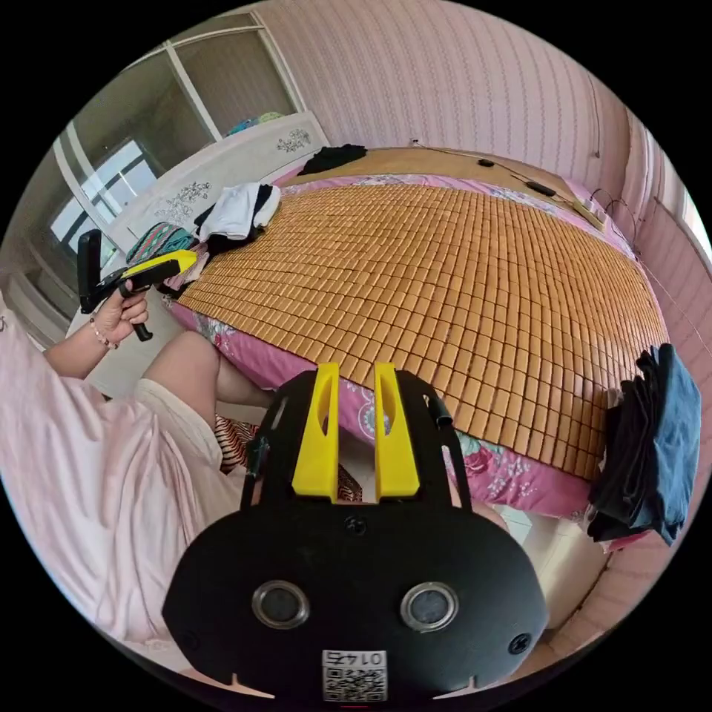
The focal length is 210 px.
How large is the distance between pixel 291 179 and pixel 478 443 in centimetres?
195.3

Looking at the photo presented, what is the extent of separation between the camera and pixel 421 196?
0.648m

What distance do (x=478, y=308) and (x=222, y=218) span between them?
0.972 metres

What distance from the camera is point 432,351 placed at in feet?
1.177

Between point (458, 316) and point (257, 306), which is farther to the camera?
point (257, 306)

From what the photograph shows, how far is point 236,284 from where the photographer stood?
613 mm

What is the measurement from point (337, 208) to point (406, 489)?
95.9 centimetres

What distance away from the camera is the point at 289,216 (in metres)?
0.793

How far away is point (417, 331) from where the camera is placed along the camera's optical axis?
0.383 m

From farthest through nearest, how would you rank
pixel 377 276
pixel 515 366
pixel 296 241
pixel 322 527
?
pixel 296 241 > pixel 377 276 > pixel 515 366 > pixel 322 527

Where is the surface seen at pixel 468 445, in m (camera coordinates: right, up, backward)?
(0.171, -0.128, -0.284)

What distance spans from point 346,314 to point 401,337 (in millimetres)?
133

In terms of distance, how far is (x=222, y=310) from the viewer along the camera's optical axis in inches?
22.28

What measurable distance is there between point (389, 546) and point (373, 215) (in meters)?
0.819

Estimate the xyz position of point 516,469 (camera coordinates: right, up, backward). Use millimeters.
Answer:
(253, -169, -250)

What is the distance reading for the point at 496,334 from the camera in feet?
1.129

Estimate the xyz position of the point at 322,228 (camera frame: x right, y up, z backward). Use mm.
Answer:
(-129, 482, -654)

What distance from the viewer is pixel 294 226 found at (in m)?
0.722

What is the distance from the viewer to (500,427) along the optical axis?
0.914ft

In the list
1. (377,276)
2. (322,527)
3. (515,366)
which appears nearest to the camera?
(322,527)

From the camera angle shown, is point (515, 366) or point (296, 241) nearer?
point (515, 366)

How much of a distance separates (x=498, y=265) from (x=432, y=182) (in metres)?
0.657

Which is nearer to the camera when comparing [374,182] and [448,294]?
[448,294]
